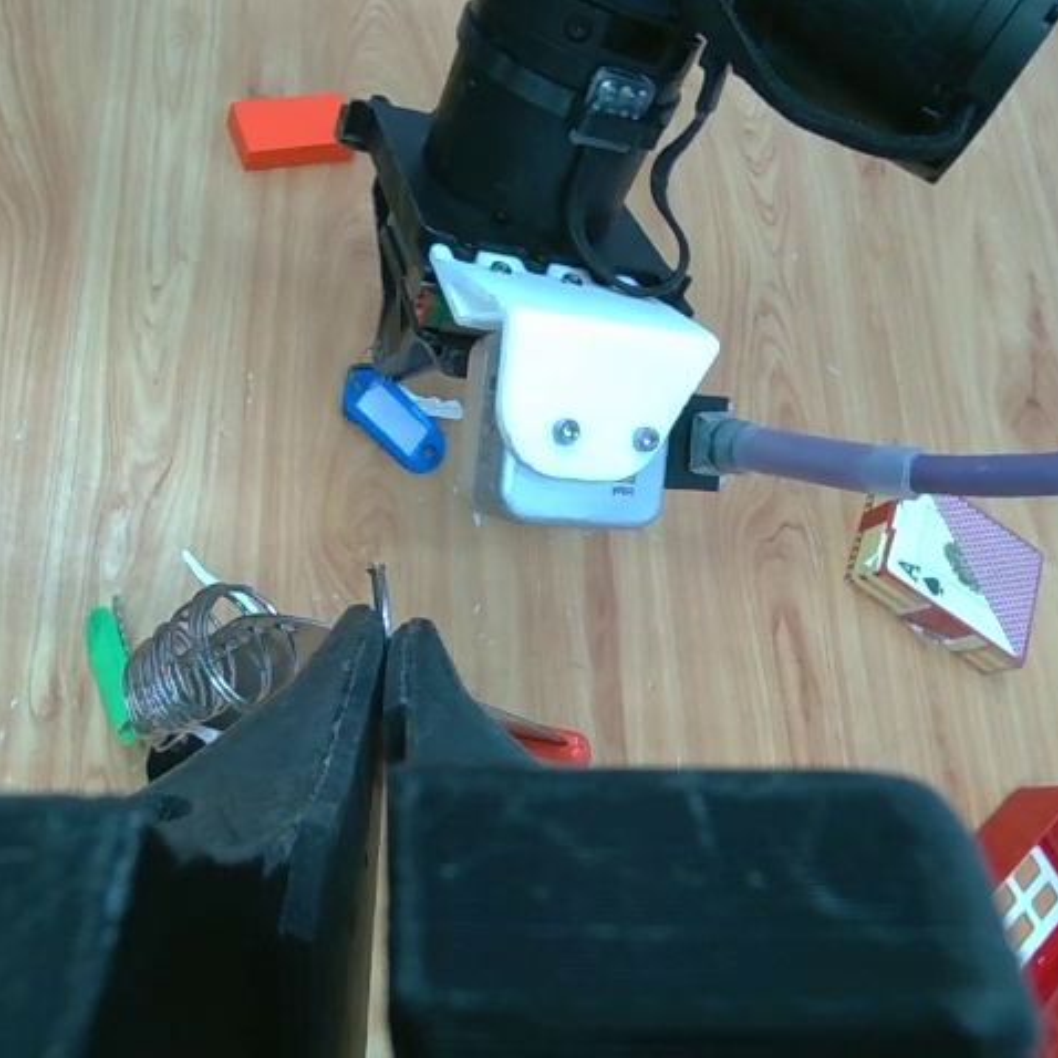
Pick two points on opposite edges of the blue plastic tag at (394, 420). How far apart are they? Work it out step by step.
Real span ≈ 5.0 cm
Edge pixels: (347, 377), (440, 462)
Span in the image = √((440 − 347)² + (462 − 377)²) = 126 px
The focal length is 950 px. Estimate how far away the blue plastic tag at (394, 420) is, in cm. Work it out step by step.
Distance from the camera = focal length × real span / span in the image = 950 × 5.0 / 126 = 37.7 cm
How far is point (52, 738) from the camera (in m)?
0.307
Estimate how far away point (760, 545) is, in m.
0.429
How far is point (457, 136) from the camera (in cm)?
24.0
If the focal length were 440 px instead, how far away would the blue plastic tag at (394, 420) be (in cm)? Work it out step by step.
Distance from the camera = focal length × real span / span in the image = 440 × 5.0 / 126 = 17.5 cm
